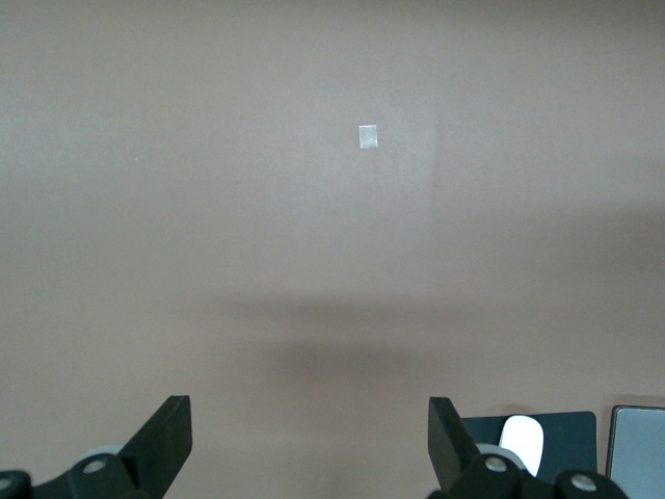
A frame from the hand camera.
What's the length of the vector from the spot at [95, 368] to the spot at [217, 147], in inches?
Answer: 14.9
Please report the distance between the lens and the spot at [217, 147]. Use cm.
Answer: 55.6
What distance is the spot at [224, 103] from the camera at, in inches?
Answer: 21.6
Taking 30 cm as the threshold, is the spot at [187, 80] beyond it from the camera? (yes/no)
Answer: yes
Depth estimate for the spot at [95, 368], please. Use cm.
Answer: 59.9
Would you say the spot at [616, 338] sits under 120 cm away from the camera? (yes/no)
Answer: yes
